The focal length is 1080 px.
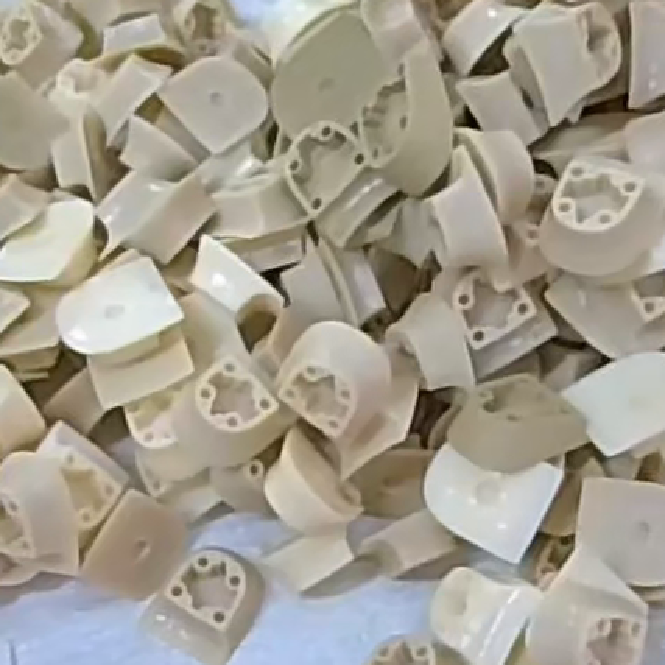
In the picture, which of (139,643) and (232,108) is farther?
(232,108)

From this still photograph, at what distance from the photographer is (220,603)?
44.4cm

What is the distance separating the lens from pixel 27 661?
44.1 cm

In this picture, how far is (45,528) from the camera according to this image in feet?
1.346

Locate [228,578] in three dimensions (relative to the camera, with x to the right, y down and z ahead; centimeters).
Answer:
(-4.4, 10.4, 44.8)

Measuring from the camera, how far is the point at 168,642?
1.473 feet

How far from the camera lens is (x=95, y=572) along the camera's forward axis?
432 millimetres

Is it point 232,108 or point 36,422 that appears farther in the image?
point 232,108

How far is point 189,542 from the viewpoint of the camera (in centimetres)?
46.6

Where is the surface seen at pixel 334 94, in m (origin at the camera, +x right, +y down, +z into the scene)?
(0.000, -0.103, 0.483)

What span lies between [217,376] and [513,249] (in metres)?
0.131

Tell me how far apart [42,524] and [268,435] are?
3.89 inches

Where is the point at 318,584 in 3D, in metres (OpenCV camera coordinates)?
(-0.006, 0.109, 0.459)

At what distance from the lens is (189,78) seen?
0.518m

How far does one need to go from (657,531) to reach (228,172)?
24.8 cm

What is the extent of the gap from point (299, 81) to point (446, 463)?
18.3cm

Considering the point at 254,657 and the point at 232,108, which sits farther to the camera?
the point at 232,108

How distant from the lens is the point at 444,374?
46.0 cm

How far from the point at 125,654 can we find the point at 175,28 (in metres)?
0.312

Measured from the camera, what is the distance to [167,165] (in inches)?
19.68

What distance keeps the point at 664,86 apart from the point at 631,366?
0.375 ft
